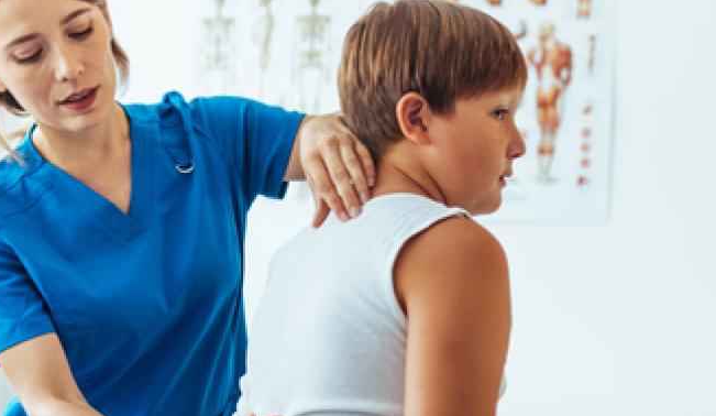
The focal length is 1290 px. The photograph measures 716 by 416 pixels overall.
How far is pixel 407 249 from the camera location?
1.11m

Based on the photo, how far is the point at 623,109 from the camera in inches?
120

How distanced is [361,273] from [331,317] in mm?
47

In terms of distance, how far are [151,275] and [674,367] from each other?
177 centimetres

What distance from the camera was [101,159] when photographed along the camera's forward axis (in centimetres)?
157

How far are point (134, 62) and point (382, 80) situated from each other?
7.75ft

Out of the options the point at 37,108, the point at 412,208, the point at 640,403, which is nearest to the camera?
the point at 412,208

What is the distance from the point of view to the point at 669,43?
9.91ft

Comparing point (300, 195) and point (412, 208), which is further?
point (300, 195)

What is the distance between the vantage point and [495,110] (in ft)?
4.05

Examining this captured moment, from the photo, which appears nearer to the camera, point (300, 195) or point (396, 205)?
point (396, 205)

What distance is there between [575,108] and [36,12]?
71.9 inches

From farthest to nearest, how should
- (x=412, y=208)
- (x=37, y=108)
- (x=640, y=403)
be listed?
1. (x=640, y=403)
2. (x=37, y=108)
3. (x=412, y=208)

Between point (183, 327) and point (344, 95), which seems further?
point (183, 327)

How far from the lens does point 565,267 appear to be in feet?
10.1

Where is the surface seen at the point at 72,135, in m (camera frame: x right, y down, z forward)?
(-0.34, -0.08, 1.56)

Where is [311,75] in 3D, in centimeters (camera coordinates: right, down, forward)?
(-12, -34, 333)

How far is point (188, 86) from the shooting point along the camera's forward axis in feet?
11.3

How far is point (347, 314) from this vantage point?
1.12m

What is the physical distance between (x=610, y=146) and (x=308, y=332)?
2.02 metres

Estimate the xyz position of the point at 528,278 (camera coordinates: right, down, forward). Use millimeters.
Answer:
(413, 172, 3103)

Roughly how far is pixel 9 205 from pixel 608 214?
1.83 meters

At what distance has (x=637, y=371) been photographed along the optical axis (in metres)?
2.99
